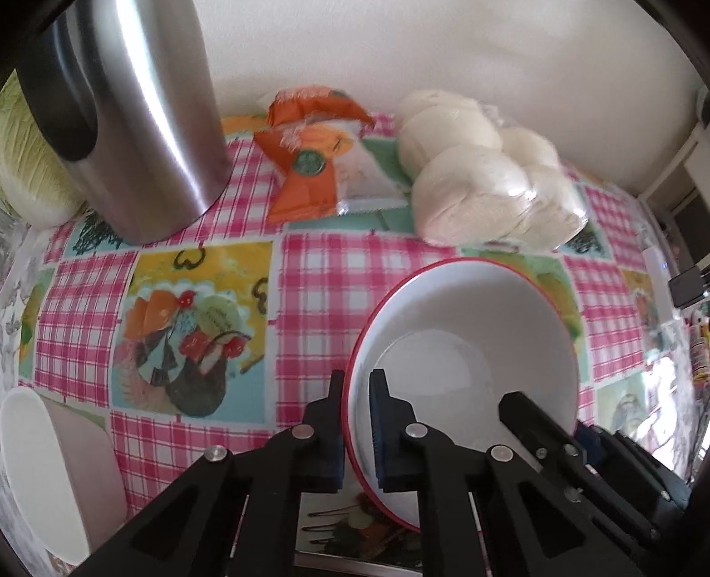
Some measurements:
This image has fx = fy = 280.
Taking the point at <529, 225> as the reference, how far behind it is the point at <576, 277> in depth? Use inches. Number only.
1.4
Taking the point at <486, 219> as the reference, how far behind it is the point at <348, 238> in depth? Use inches. Number only.
1.1
Taking the point at <327, 180> as the reference, how far behind it is the point at <311, 79> in depth? Use inches. Number only.
3.3
What distance separates the point at <263, 132> from the camera? Use inches. Number only.
7.3
Could you work out the distance between the point at <327, 180> and the point at <263, 132>? Use inches. Number only.
3.2
